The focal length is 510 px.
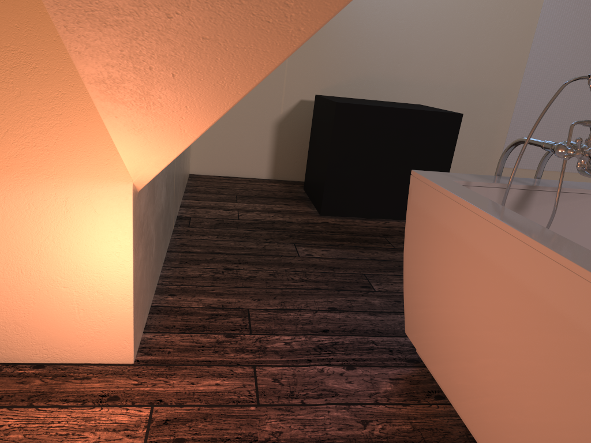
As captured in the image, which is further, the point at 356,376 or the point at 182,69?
the point at 356,376

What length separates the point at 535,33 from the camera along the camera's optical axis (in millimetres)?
4397

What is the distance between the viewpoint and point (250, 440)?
54.6 inches

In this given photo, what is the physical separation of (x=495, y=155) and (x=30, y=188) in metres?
4.28

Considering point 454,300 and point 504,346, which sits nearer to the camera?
point 504,346

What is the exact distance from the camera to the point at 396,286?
2.48 meters

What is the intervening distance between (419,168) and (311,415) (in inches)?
94.2

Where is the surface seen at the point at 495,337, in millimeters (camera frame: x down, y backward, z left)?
(225, -1210, -473)

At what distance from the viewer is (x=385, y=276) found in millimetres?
2594

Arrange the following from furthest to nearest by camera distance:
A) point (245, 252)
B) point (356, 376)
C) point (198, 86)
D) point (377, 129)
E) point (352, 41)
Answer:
1. point (352, 41)
2. point (377, 129)
3. point (245, 252)
4. point (356, 376)
5. point (198, 86)

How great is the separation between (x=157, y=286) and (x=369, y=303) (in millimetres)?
930

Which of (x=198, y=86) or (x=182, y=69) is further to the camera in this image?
(x=198, y=86)

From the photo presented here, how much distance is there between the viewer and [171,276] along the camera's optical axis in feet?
7.65

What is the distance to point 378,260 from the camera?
2.81 meters

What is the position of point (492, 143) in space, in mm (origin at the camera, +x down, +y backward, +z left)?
(-907, -4701, -1806)

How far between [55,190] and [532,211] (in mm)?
1488

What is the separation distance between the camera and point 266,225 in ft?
10.6

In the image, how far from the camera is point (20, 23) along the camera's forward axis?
1248 mm

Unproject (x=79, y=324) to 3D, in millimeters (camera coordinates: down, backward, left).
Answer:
(254, -1573, 665)

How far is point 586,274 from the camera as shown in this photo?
918 millimetres

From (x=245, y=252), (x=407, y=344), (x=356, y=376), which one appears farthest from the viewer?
(x=245, y=252)

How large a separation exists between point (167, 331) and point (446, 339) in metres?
0.98

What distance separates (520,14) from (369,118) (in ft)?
6.77
